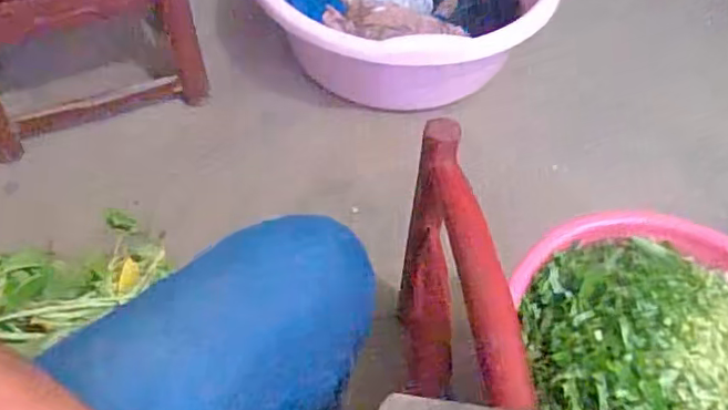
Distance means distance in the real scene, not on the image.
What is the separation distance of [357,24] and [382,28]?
4.6 centimetres

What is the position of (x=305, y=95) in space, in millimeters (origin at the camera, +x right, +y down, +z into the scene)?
(-105, -199, 1138)

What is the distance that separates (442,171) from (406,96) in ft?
1.841

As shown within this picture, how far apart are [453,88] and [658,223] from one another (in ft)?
1.840

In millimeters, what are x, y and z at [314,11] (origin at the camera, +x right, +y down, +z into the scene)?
(-85, -336, 1077)

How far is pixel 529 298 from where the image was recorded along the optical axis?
1.934 feet

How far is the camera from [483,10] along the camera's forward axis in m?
1.237

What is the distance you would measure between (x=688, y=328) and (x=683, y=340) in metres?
0.011

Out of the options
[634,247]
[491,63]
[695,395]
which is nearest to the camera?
[695,395]

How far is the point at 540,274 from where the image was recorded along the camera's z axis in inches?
23.44

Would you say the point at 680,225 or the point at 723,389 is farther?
the point at 680,225

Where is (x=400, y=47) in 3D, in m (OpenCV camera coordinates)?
(0.057, -0.243, 0.956)

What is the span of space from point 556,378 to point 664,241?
0.189 metres

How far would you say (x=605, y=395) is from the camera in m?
0.504

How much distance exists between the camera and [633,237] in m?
0.610

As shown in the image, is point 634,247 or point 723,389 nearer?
point 723,389

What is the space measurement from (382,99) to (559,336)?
2.271 ft

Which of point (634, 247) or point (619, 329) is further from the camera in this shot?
point (634, 247)

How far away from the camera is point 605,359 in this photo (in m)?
0.513

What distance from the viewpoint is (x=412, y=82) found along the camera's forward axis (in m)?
1.116

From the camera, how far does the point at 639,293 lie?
1.756 feet

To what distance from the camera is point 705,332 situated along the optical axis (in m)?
0.514

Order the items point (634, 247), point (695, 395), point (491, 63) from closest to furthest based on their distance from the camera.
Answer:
1. point (695, 395)
2. point (634, 247)
3. point (491, 63)
